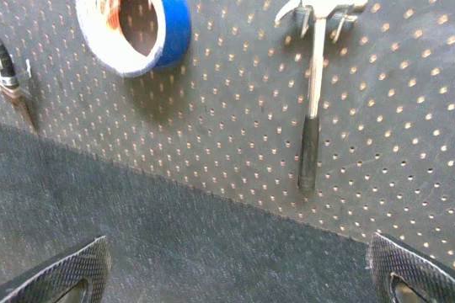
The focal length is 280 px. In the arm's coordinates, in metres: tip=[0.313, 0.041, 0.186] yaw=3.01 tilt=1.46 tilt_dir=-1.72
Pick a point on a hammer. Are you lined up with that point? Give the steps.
Hammer: at (313, 100)
Going straight down, the gripper lands: below the picture
Offset right in the picture ~ 0.069 m
Offset up in the picture ~ 0.179 m
Picture right, in the arm's axes = (cos(yaw), sin(yaw)) = (cos(3.01), sin(3.01)) = (-0.991, 0.131)
Picture up, in the arm's axes = (-sin(yaw), cos(yaw)) = (-0.131, -0.991)
Move = offset right * picture right + offset up * picture up = 0.069 * (-0.991, 0.131) + 0.179 * (-0.131, -0.991) = (-0.092, -0.168) m
Goal = tip + move = (0.313, 0.041) + (-0.092, -0.168) = (0.221, -0.127) m
Length of the move = sqrt((-0.092)**2 + (-0.168)**2) = 0.192 m
Lined up (within 0.02 m)? 0.192 >= 0.02, so no
